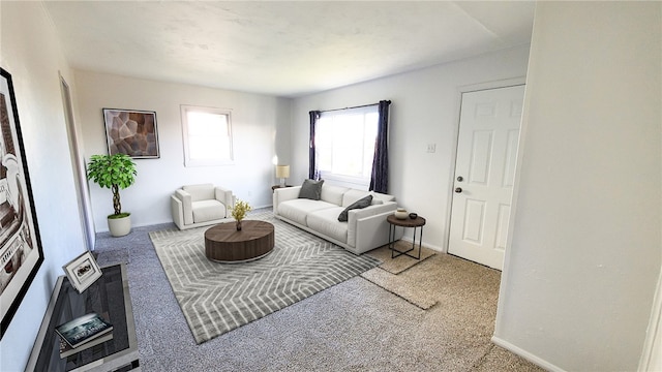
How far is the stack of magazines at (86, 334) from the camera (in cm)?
113.0
